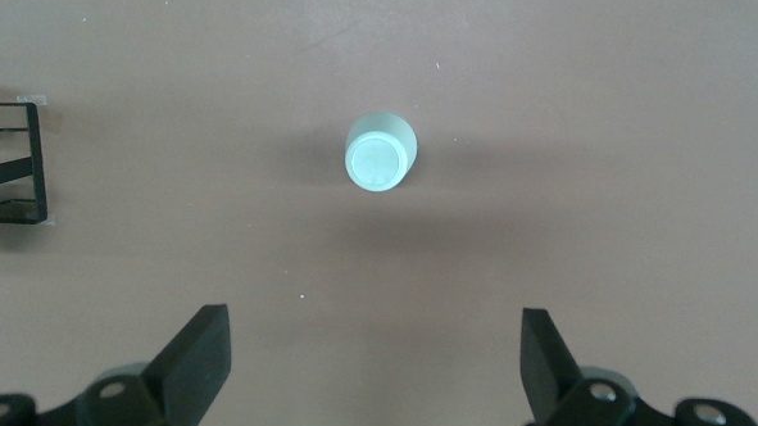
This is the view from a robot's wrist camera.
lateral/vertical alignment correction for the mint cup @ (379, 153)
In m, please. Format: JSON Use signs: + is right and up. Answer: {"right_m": -0.018, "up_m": 0.014}
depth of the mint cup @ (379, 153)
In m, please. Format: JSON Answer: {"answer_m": 0.447}
